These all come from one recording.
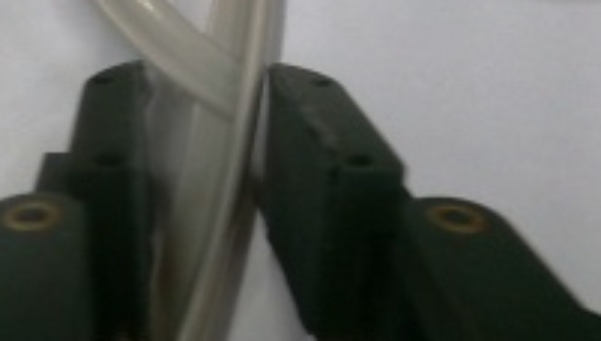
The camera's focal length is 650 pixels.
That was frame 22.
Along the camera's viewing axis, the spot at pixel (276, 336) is 10.5 cm out.
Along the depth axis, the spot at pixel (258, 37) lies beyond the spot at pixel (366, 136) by 2.0 cm.
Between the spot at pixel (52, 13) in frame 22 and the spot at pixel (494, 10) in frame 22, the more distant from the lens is the spot at pixel (494, 10) in frame 22.
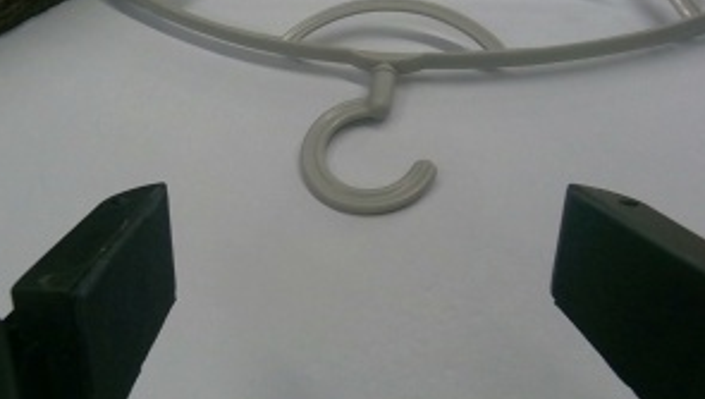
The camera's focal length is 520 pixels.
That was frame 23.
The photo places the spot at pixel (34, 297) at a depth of 6.2 cm.
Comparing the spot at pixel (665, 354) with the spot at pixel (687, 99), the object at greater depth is the spot at pixel (687, 99).
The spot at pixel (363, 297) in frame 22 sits 8.3 cm from the camera.
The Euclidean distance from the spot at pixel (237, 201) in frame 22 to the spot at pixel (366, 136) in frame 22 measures 2.6 cm.
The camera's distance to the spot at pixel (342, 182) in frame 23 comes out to 24.0 cm.
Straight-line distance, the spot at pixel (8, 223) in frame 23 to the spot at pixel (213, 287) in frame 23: 11.1 cm.
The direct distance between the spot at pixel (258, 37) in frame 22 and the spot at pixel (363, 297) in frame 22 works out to 4.5 cm.
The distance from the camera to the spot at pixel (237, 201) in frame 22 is 10.2 cm.
